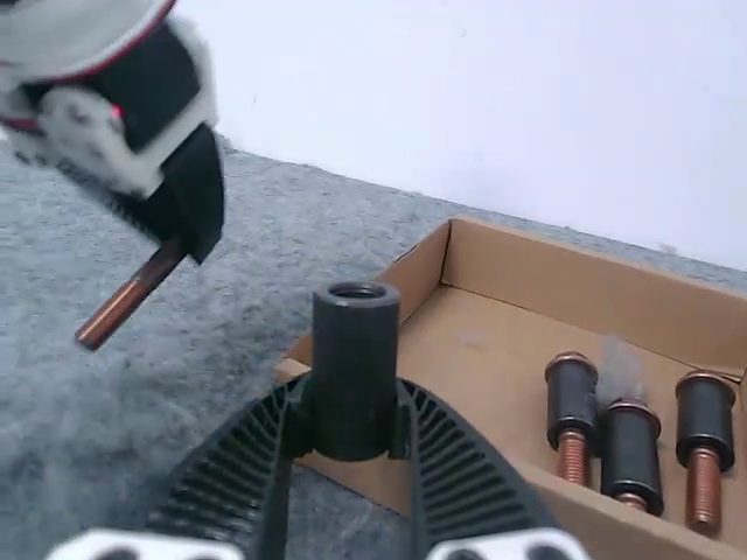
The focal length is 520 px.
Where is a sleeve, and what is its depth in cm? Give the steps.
Pixel: (354, 362)
Opposite edges: (348, 460), (354, 282)
Size in pixels = √((354 - 348)² + (460 - 282)²) = 178 px
Real size ≈ 3.8 cm
Distance = focal length · real size / size in pixels = 520 · 3.8 / 178 = 11.1 cm
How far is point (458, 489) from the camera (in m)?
0.09
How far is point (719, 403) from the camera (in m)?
0.20
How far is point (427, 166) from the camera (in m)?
0.44
